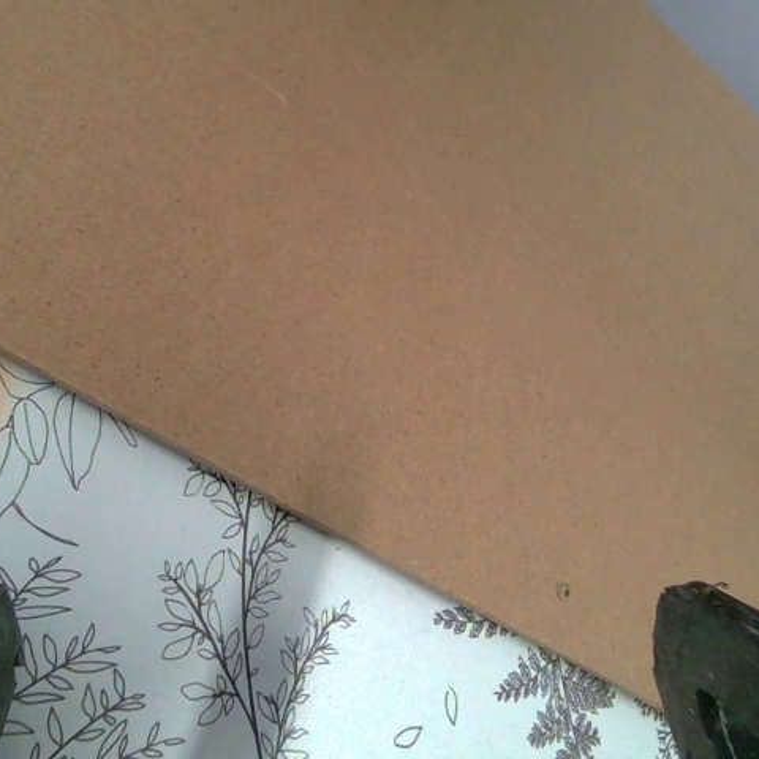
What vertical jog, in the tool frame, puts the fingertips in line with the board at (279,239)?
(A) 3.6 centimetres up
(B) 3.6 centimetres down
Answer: (A) 3.6 centimetres up
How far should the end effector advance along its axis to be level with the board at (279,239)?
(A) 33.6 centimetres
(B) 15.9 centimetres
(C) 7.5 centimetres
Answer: (C) 7.5 centimetres
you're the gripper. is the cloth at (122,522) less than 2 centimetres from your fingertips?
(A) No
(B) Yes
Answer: (A) No
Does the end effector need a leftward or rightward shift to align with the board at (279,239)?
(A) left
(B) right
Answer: (A) left
